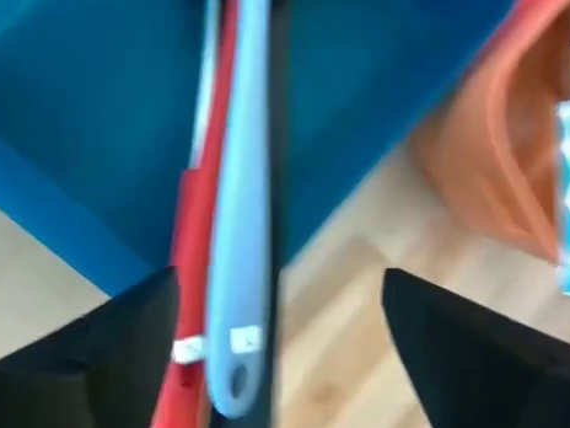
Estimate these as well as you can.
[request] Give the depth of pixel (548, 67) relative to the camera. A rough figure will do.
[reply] Approximately 0.30m.
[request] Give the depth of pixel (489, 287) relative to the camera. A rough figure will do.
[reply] Approximately 0.32m.
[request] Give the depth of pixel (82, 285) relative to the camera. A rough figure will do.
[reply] Approximately 0.21m.
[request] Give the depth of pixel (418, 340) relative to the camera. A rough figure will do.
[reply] Approximately 0.09m.
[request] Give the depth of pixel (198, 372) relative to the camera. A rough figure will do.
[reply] Approximately 0.15m.
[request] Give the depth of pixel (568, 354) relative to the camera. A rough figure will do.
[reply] Approximately 0.07m.
